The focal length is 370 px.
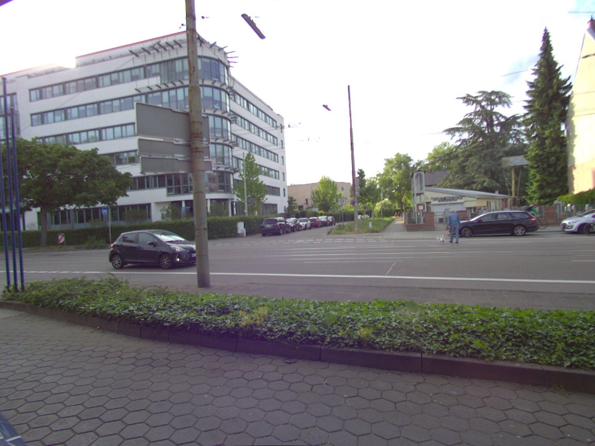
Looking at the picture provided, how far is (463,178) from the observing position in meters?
73.0

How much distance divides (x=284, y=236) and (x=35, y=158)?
21.1 m

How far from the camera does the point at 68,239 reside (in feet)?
115

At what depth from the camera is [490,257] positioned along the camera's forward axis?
12.9 metres

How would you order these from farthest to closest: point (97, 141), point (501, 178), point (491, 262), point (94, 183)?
point (501, 178)
point (97, 141)
point (94, 183)
point (491, 262)

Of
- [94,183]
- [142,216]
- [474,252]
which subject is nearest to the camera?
[474,252]

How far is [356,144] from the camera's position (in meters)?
30.3

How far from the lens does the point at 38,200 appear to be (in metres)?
31.3

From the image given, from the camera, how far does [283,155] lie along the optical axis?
73962 millimetres

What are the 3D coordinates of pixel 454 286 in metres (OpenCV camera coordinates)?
(3.62, 1.43, 8.77)

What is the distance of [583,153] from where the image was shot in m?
35.3

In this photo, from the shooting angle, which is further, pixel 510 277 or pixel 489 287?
pixel 510 277

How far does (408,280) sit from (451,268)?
6.98 feet

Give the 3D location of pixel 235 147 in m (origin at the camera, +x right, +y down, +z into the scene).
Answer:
(-7.65, -9.05, 45.26)

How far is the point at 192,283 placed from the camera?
10.5m

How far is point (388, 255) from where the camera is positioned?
14893 mm

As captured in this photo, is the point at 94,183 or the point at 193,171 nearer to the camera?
the point at 193,171

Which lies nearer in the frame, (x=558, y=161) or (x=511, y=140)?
(x=558, y=161)

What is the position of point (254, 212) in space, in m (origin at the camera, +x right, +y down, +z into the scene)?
(-5.33, -1.29, 45.06)

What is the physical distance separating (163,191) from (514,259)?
36983mm

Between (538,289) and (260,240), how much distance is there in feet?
75.9

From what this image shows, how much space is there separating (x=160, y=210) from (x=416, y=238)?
29680 mm

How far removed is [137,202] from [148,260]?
31.1 meters
